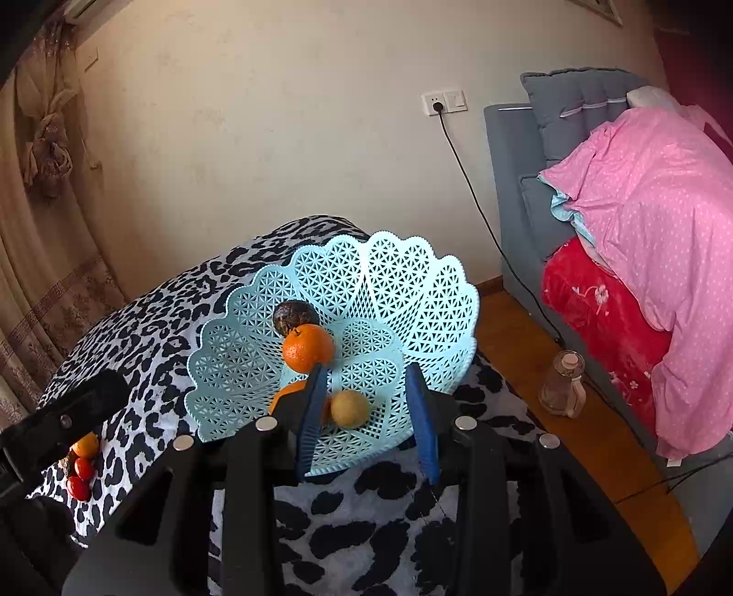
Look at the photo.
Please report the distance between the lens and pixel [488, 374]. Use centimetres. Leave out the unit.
18.1

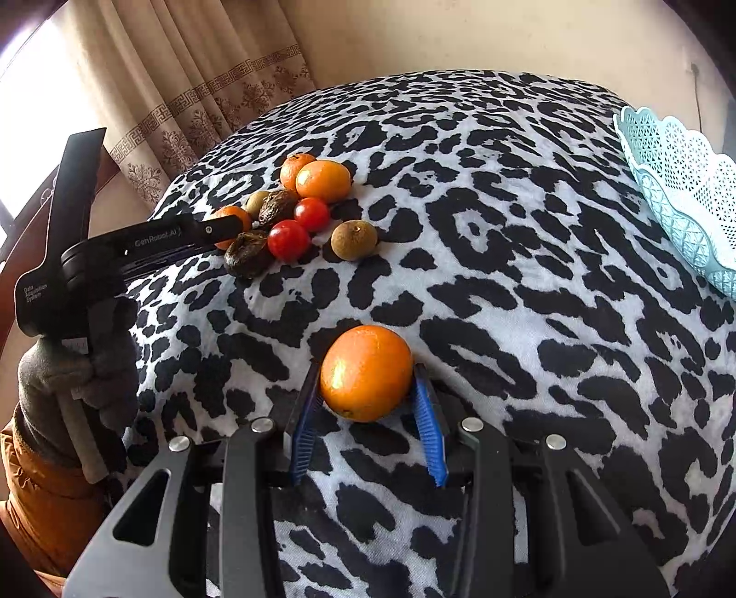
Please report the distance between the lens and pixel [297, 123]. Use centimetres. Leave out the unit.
38.2

